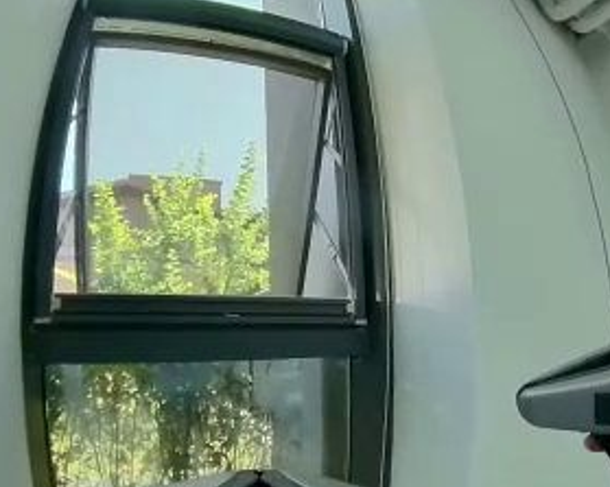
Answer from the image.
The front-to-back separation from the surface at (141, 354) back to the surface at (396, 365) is 17 cm.
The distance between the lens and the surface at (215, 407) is 67 cm.
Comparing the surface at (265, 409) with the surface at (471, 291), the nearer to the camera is the surface at (471, 291).
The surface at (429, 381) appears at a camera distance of 62 cm.
